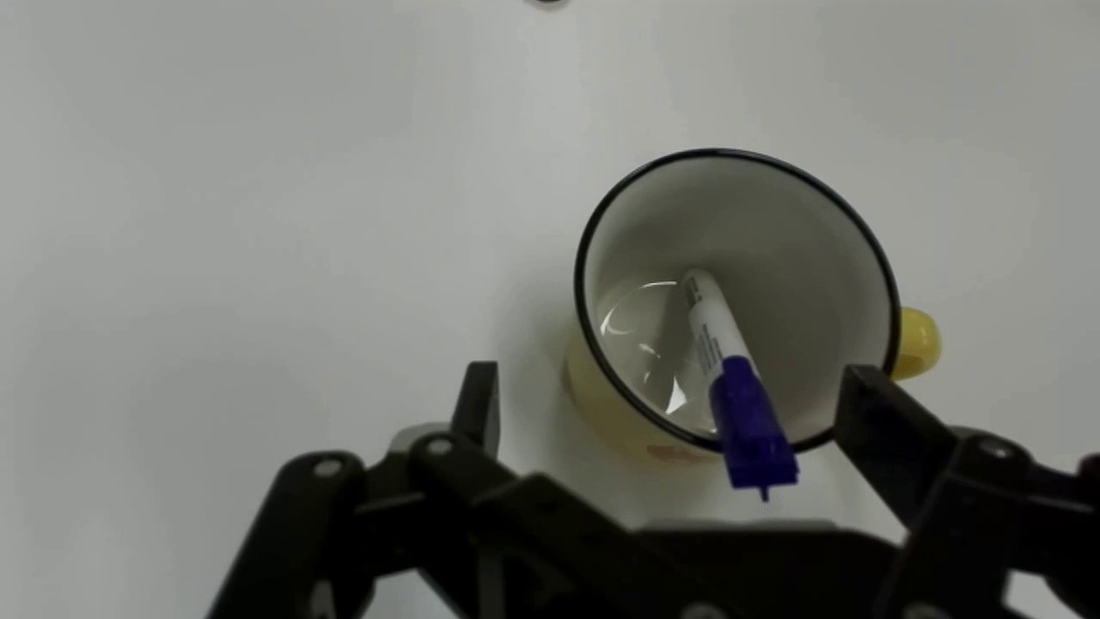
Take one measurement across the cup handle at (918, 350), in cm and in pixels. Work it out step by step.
True span ≈ 2.1 cm
Opposite edges: (914, 376), (924, 312)
Span in pixels = √((924 - 914)² + (376 - 312)²) = 65 px
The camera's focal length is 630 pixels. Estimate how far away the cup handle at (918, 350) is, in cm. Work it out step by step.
Distance from the camera = focal length · true span / span in pixels = 630 · 2.1 / 65 = 20.4 cm
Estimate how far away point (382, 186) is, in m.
0.284
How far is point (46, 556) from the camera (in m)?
0.226
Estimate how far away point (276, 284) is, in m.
0.266
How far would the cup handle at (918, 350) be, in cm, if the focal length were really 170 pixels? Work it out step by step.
Distance from the camera = focal length · true span / span in pixels = 170 · 2.1 / 65 = 5.5 cm
